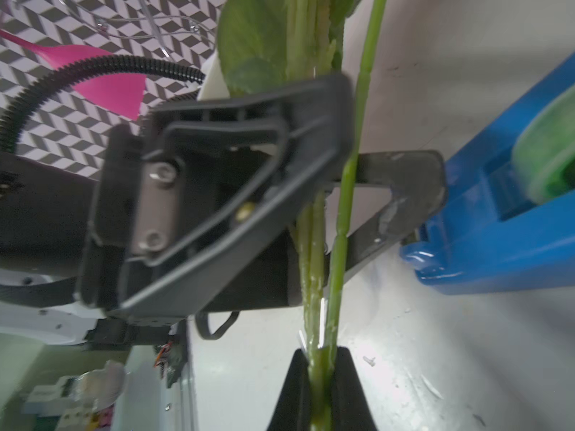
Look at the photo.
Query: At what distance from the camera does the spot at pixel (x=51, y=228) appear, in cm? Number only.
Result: 11.9
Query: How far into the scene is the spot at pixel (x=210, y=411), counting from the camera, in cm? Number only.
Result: 25.4
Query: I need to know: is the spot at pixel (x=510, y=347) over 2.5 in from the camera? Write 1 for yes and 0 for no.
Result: 1
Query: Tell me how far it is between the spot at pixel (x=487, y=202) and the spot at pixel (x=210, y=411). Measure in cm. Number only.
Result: 30.3
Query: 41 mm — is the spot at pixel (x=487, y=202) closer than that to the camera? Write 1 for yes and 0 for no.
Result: 0
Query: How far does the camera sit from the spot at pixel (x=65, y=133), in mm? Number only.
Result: 542
